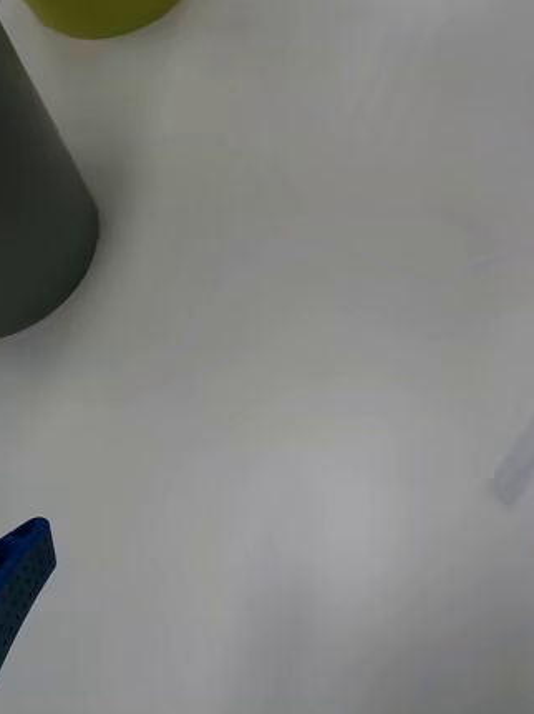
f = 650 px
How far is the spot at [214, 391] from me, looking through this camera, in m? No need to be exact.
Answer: 0.43
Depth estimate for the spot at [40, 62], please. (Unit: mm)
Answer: 561
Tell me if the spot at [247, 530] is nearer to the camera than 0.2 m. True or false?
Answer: False
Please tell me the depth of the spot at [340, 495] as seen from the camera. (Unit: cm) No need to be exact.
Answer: 40
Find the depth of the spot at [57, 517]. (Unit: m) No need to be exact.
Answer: 0.42
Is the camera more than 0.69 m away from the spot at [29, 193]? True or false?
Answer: False
